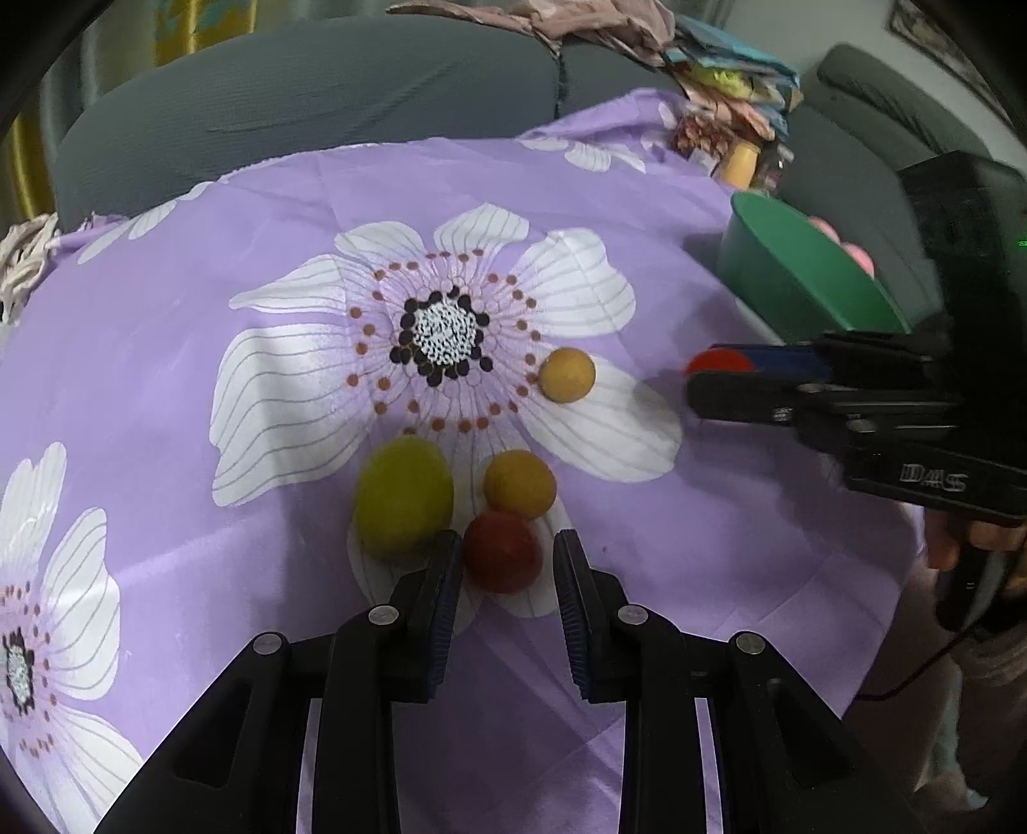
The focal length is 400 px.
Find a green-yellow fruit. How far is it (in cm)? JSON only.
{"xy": [404, 494], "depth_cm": 11.8}
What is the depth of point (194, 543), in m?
0.099
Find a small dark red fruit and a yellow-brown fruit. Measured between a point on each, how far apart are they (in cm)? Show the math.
Small dark red fruit: at (502, 550), depth ≈ 12.0 cm
Yellow-brown fruit: at (518, 482), depth ≈ 14.0 cm
Offset across the image ≈ 2.0 cm
Depth offset = 14.0 - 12.0 = 2.0 cm
Straight-line distance = sqrt(offset across the image^2 + depth offset^2) = sqrt(2.0^2 + 2.0^2) = 2.8 cm
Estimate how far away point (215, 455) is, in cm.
11.9
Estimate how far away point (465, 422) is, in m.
0.170
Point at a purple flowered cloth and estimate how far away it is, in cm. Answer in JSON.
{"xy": [192, 270], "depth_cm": 18.9}
